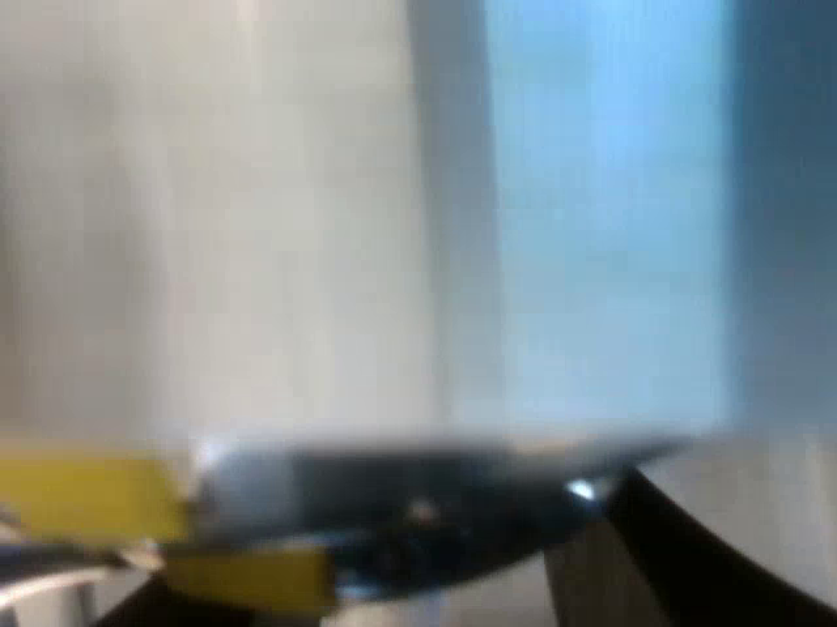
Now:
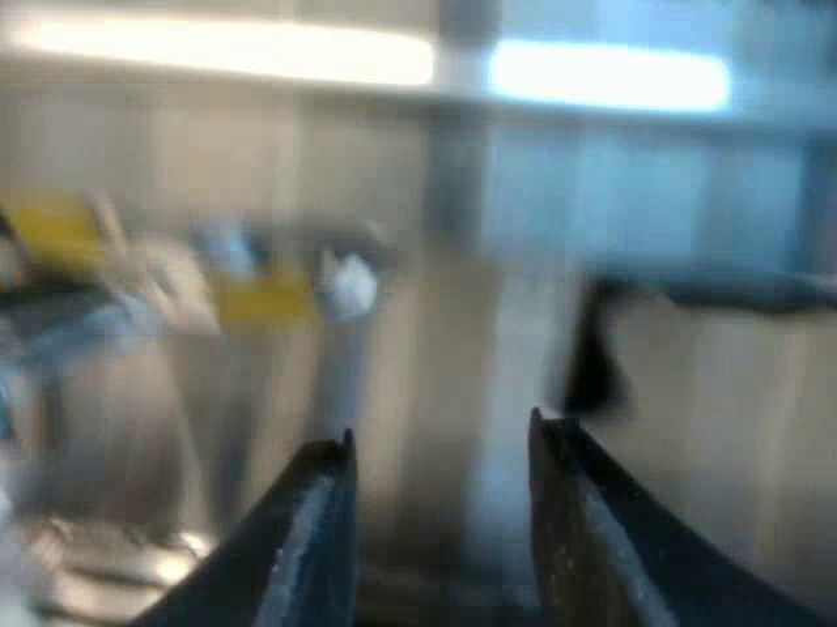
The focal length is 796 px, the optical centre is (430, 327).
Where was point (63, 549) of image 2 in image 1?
out of view
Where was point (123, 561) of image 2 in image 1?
out of view
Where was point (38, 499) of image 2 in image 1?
out of view
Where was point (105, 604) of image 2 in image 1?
out of view
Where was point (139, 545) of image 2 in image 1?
out of view
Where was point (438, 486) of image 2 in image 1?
out of view
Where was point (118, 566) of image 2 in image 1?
out of view
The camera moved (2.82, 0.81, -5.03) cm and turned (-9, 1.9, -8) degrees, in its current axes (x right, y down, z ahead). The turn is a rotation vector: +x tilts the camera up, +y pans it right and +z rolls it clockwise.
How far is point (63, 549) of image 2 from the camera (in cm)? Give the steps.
In image 1: out of view, so can't triangulate
Depth by eye ~ 25.8 cm
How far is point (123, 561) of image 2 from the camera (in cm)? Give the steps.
In image 1: out of view, so can't triangulate
Depth by eye ~ 25.5 cm
